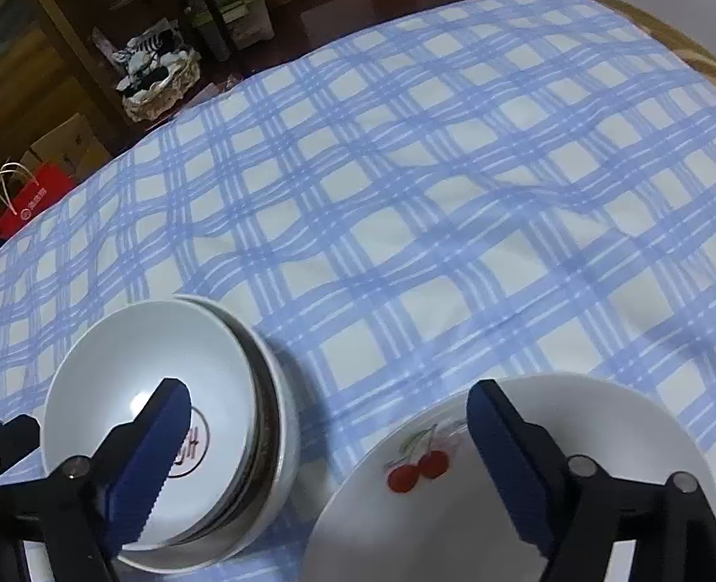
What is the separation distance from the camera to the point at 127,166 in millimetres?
339

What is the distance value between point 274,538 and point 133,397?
0.338ft

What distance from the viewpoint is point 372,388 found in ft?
0.646

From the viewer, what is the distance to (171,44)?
1.036m

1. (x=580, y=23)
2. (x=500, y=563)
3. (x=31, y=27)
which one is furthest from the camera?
(x=31, y=27)

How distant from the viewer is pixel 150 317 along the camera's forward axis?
0.574ft

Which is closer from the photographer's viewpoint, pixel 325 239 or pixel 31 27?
pixel 325 239

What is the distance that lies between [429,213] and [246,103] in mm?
235

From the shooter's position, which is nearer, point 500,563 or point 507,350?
point 500,563

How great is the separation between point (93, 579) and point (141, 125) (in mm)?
1318

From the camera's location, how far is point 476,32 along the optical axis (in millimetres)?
315

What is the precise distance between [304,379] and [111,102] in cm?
128.0

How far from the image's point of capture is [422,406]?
0.188 m

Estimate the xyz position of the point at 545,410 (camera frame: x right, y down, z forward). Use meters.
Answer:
(0.080, 0.050, 0.152)

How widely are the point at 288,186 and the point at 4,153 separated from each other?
1399 mm

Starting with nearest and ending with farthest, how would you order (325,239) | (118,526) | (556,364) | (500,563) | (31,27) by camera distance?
(118,526)
(500,563)
(556,364)
(325,239)
(31,27)

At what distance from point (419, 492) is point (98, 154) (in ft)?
4.023

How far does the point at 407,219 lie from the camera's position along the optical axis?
22.7 cm

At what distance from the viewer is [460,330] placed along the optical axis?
0.199 m

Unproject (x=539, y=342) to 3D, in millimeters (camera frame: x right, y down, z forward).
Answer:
(92, 26, 187)

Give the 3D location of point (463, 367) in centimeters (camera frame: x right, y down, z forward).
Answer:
(5.2, 3.8, 19.1)

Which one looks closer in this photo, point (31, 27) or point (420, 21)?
point (420, 21)

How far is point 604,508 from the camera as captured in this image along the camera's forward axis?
0.058 m
